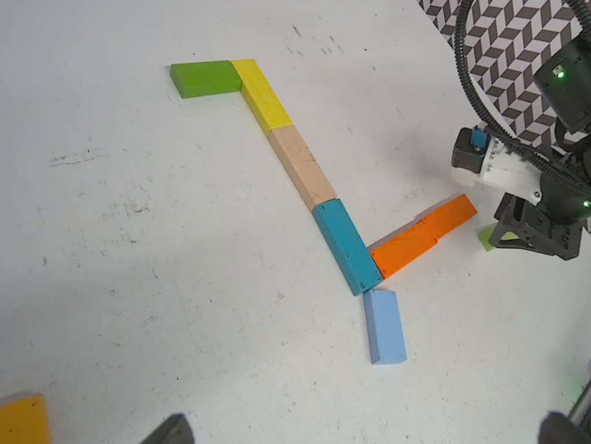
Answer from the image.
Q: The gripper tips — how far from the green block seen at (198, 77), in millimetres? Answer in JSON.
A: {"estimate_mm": 372}
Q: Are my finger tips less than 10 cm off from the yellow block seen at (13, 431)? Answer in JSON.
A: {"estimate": false}
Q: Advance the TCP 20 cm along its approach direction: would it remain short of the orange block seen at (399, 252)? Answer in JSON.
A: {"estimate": true}
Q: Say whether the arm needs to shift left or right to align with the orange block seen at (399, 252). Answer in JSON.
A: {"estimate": "right"}
